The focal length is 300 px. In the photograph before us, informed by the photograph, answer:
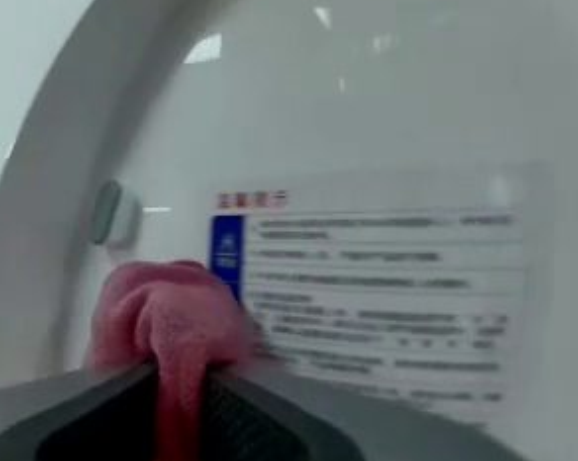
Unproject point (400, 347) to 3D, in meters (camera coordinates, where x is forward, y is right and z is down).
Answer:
(0.121, 0.046, 0.045)

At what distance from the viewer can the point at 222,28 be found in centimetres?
14.3

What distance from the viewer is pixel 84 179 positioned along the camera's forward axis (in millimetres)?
145

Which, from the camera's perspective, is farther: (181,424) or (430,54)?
(430,54)

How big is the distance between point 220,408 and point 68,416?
1.86 inches

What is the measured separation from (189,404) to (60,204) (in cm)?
13.2

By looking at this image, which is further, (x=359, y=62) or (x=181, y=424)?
(x=359, y=62)

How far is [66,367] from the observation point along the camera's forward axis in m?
0.148

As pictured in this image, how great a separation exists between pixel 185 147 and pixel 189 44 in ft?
0.208

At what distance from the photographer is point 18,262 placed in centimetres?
12.1

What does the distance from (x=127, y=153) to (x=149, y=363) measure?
0.387 ft

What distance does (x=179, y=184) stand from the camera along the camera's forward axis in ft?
0.471

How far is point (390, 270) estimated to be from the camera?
12.3cm

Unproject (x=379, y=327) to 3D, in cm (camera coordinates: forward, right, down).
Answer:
(12.3, 3.7, 3.8)

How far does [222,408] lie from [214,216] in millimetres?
84

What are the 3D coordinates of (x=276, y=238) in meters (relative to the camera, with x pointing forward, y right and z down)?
(0.133, -0.005, 0.003)

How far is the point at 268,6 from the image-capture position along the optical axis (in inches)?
5.41

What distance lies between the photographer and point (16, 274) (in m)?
0.121

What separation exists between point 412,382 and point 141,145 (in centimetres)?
17.3

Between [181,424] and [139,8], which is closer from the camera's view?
[181,424]

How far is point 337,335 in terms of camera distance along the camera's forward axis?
0.126 meters
